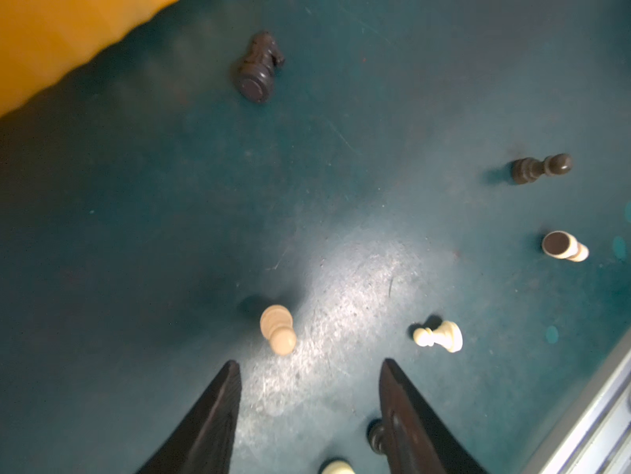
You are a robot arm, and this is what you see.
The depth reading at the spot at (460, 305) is sixteen centimetres.
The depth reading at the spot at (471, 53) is sixteen centimetres.
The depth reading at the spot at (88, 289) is eleven centimetres.
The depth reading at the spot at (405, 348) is fifteen centimetres.
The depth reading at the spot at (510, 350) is eighteen centimetres.
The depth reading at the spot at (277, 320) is twelve centimetres.
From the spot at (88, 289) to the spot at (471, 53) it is twenty-three centimetres.
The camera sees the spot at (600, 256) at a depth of twenty centimetres.
